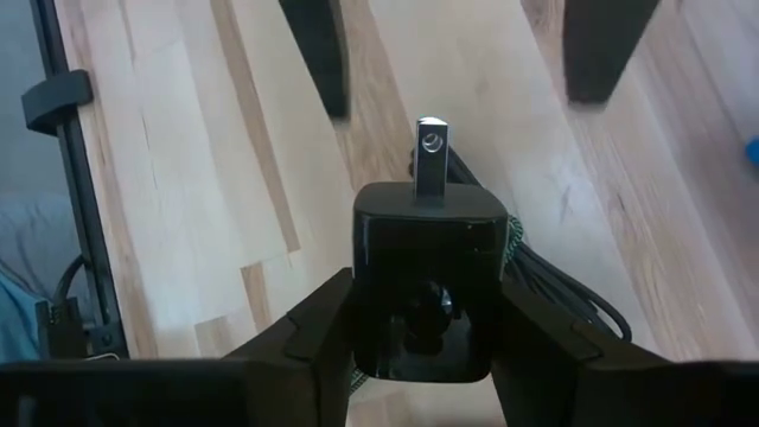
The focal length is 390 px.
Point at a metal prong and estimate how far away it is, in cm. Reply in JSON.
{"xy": [432, 154], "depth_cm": 8.2}
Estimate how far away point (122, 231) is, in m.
0.274
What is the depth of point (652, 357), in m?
0.061
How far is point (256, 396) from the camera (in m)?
0.038
